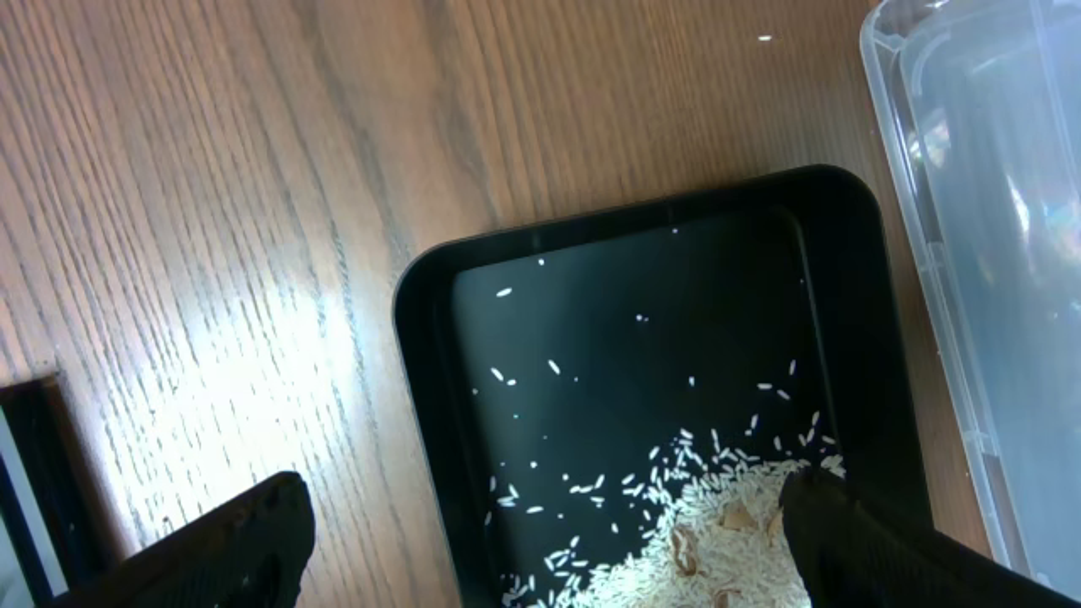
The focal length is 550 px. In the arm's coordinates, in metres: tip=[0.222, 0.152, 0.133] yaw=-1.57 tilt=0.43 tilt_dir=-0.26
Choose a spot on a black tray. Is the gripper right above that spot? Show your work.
Black tray: at (749, 267)
Where the gripper would land: (503, 369)
Error right in the picture ≈ 0.109 m
Error up in the picture ≈ 0.046 m
Picture right, in the arm's axes = (cos(yaw), sin(yaw)) = (cos(-1.57), sin(-1.57)) = (0.001, -1.000)
Picture up, in the arm's axes = (-sin(yaw), cos(yaw)) = (1.000, 0.001)
Move = error right × picture right + error up × picture up = 0.109 × (0.001, -1.000) + 0.046 × (1.000, 0.001) = (0.046, -0.109) m
Goal = tip + move = (0.222, 0.152) + (0.046, -0.109) = (0.268, 0.043) m
Distance to move = √(0.046² + (-0.109)²) = 0.118 m
Lined up (within 0.02 m)? 0.118 ≥ 0.02, so no
